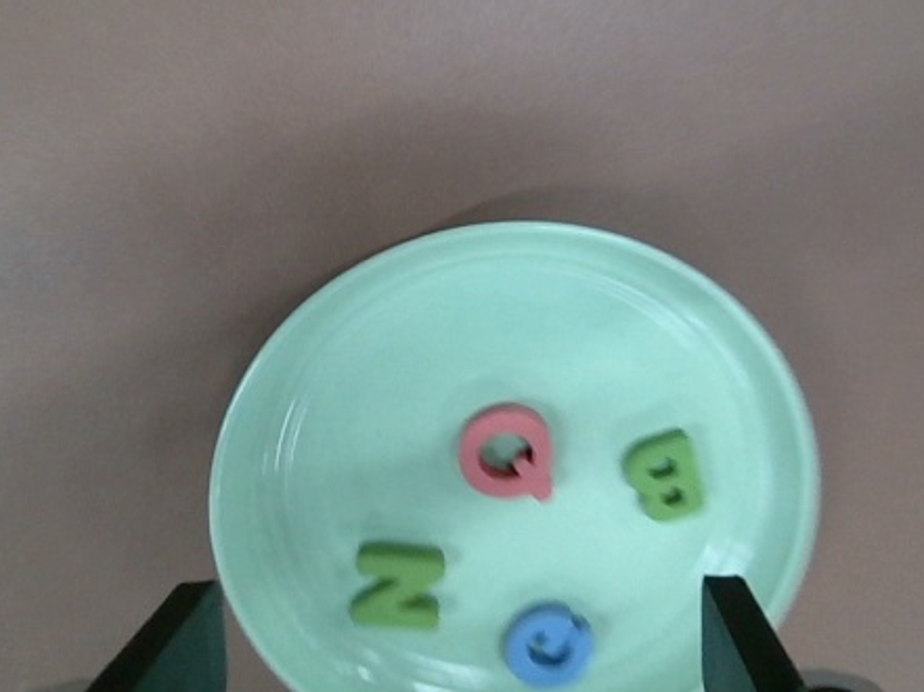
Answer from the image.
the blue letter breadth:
3.2 centimeters
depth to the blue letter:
29.6 centimeters
